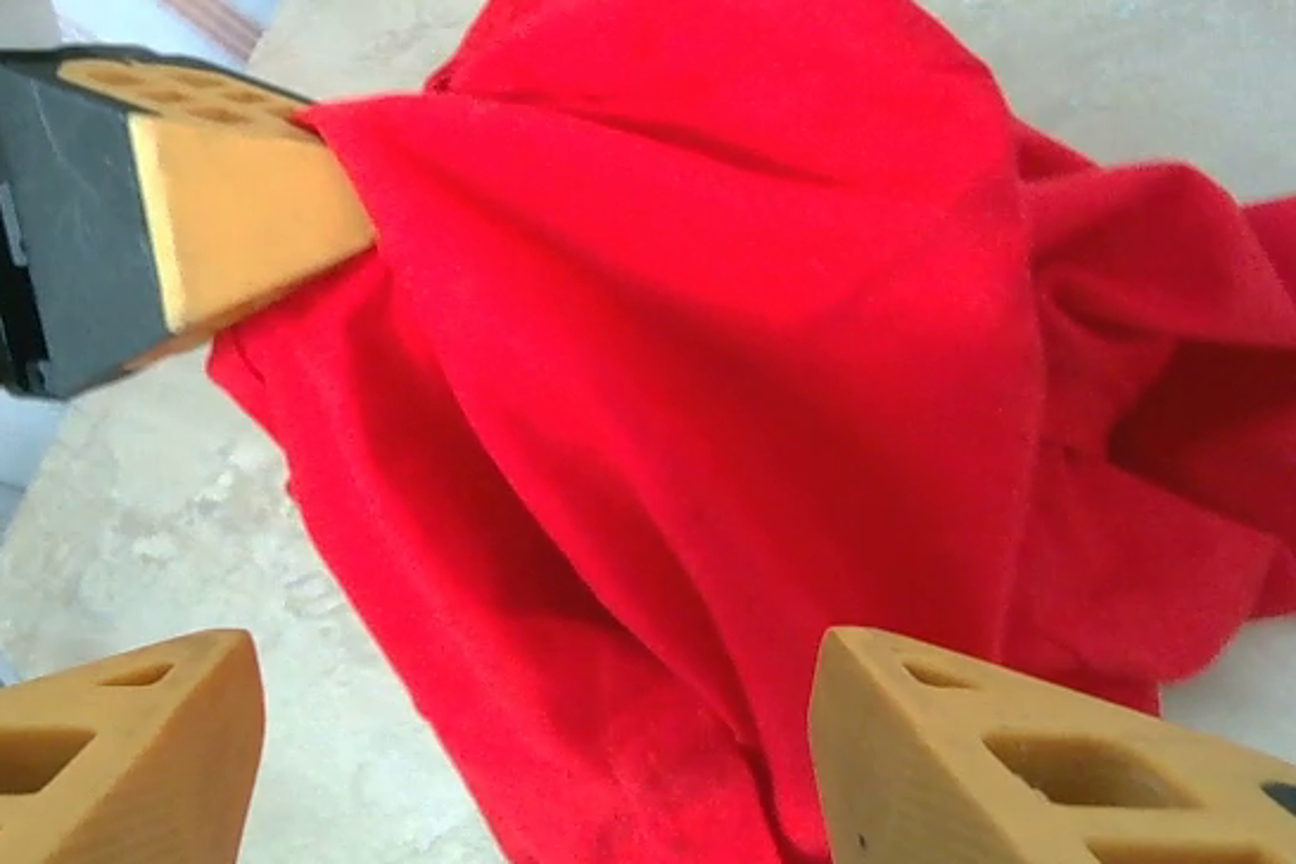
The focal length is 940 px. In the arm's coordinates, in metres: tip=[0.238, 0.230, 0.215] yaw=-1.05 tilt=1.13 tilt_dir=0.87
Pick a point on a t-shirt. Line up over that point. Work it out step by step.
T-shirt: at (727, 319)
Where the gripper would land: (1022, 815)
Error right in the image ~ 0.010 m (as if seen from straight overhead; perspective puts the point's pixel left of the landing spot)
Error up in the image ~ 0.056 m
Image right, in the arm's axes = (cos(yaw), sin(yaw)) = (cos(-1.05), sin(-1.05)) = (0.498, -0.867)
Image up, in the arm's axes = (-sin(yaw), cos(yaw)) = (0.867, 0.498)
Move = error right * image right + error up * image up = 0.010 * (0.498, -0.867) + 0.056 * (0.867, 0.498) = (0.054, 0.019) m
New position = tip + move = (0.238, 0.230) + (0.054, 0.019) = (0.292, 0.249) m
Distance to move = sqrt(0.054**2 + 0.019**2) = 0.057 m
Already lined up (within 0.02 m)? 0.057 >= 0.02, so no
